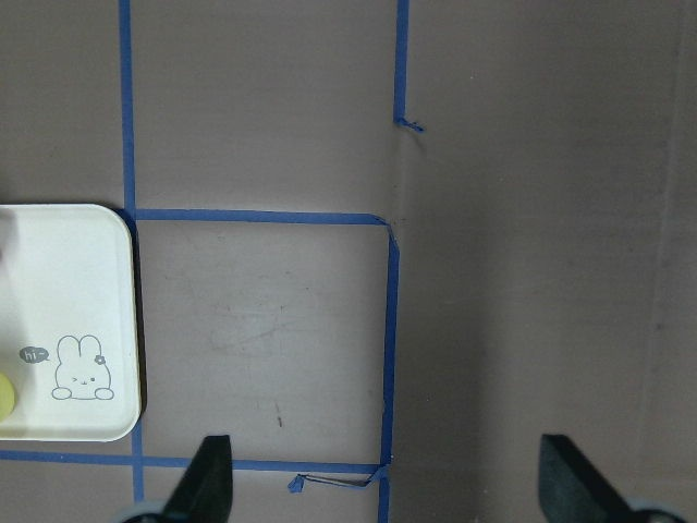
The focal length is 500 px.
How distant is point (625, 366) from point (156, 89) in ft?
1.617

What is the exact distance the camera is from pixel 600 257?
0.454 meters

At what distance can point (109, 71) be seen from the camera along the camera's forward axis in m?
0.442

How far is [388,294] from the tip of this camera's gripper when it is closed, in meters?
0.305

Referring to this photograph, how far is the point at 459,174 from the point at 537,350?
0.177 metres

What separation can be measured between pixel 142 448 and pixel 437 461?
0.285 meters

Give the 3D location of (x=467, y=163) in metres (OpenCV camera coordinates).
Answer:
(0.103, -0.088, 0.445)

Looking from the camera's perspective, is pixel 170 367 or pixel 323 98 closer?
pixel 323 98

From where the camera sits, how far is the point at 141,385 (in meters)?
0.479

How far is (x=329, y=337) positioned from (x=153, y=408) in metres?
0.184

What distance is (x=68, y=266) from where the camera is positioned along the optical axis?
0.465 m

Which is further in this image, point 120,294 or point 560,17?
point 120,294

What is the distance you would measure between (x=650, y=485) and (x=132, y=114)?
59.3 centimetres

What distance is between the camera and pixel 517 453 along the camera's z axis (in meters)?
0.481

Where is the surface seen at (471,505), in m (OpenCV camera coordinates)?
(0.116, 0.234, 0.489)

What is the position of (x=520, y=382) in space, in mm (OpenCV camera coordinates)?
(157, 111, 471)

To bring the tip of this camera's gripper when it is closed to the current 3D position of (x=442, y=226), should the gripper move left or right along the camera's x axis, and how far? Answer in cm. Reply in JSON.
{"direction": "right", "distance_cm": 7.0}

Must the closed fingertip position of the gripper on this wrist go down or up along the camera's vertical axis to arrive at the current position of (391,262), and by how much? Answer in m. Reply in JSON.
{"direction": "up", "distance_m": 0.059}

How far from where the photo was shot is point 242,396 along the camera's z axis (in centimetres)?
47.9

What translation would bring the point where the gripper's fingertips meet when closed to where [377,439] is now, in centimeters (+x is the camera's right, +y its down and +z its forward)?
(1.2, 11.0, 32.1)

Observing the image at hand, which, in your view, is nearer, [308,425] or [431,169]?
[431,169]

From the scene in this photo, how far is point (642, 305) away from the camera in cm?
45.9

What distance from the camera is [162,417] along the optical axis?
1.588 ft

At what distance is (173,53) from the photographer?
43.9 centimetres

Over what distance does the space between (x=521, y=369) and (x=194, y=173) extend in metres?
0.348
